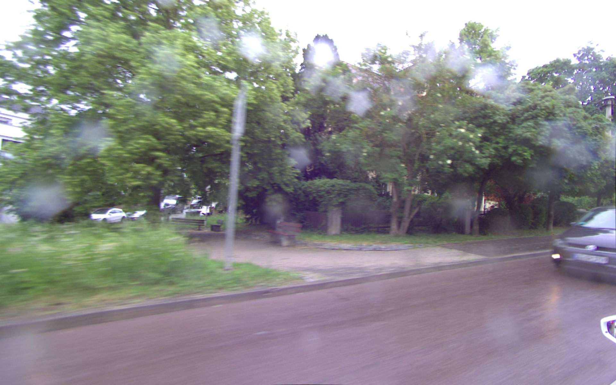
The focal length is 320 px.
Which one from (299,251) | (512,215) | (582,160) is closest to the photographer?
(299,251)

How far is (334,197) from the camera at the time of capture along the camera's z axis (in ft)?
43.2

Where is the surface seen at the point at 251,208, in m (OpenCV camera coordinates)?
(-3.96, 0.88, 21.38)

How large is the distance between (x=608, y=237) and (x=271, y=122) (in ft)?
37.6

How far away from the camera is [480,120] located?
10.5 metres

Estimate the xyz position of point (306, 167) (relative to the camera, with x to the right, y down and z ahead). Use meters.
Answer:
(-0.22, -1.57, 19.05)

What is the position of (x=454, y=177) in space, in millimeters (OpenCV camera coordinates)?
(5201, -593, 11419)

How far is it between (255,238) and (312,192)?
3.46 metres

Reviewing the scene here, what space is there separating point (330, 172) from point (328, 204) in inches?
189

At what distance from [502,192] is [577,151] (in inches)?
476

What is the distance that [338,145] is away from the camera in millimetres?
10418

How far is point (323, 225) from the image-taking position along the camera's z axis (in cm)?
1352

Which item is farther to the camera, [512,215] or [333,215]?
[512,215]

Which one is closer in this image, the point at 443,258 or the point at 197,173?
the point at 443,258

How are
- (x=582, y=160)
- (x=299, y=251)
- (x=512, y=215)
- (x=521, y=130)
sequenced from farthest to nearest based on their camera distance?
(x=512, y=215) → (x=582, y=160) → (x=521, y=130) → (x=299, y=251)

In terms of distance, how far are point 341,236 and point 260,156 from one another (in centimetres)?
535

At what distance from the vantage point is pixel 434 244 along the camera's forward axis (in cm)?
951

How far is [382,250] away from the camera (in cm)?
877

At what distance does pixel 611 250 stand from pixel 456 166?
4.99 m

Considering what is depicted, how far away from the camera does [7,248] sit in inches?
176

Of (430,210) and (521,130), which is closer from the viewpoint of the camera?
(521,130)

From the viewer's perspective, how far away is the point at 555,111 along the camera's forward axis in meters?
9.68

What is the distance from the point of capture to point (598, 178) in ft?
50.8
